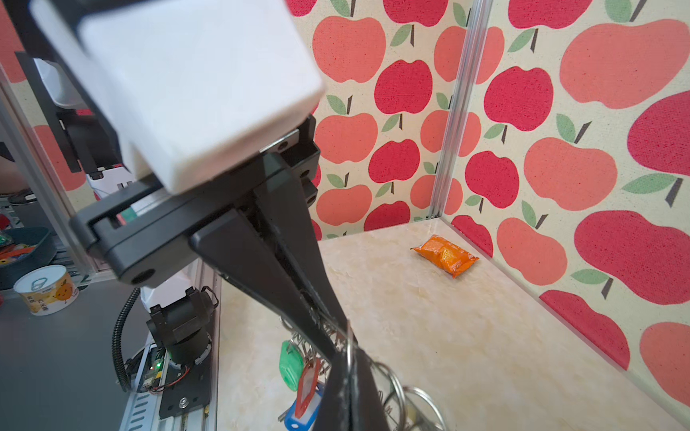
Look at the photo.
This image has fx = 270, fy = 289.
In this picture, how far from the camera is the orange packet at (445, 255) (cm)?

69.6 centimeters

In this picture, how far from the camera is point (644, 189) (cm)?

46.9 centimeters

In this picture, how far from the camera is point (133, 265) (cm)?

9.2 centimeters

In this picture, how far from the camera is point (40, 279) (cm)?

56.0 centimeters

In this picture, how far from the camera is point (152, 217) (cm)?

9.8 centimeters

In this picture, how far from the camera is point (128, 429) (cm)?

40.9 centimeters

